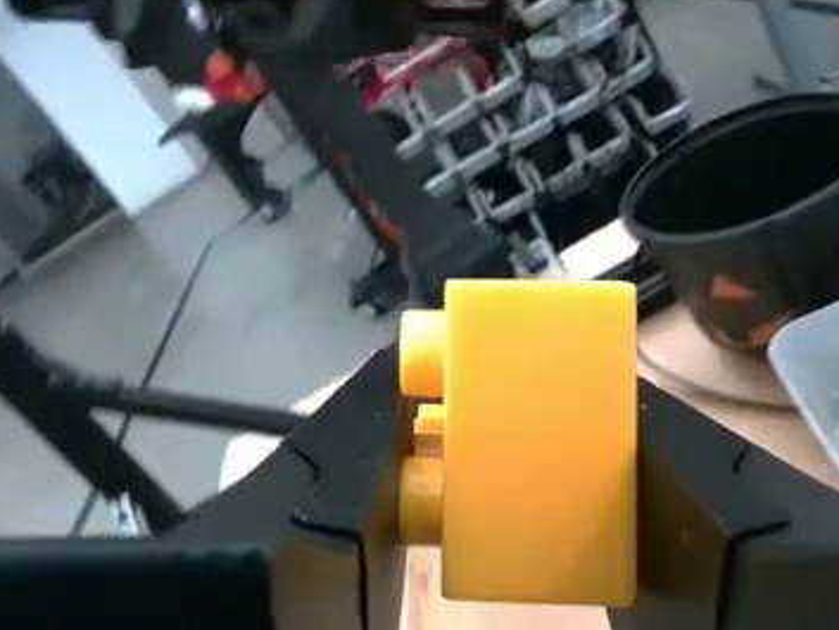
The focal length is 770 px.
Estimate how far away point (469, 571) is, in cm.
7.2
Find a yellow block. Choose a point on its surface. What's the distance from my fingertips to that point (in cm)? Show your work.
Where the fingertips would meet: at (486, 381), depth ≈ 10.9 cm
Yellow block: at (538, 448), depth ≈ 7.3 cm
Forward = object depth - fingertip depth = 7.3 - 10.9 = -3.6 cm
Right of the fingertips ≈ 0.1 cm
Down from the fingertips ≈ 0.0 cm
Distance = √(forward² + right² + down²) = √((-3.6)² + 0.1² + 0.0²) = 3.6 cm
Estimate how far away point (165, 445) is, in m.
3.008
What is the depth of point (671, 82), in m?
2.221
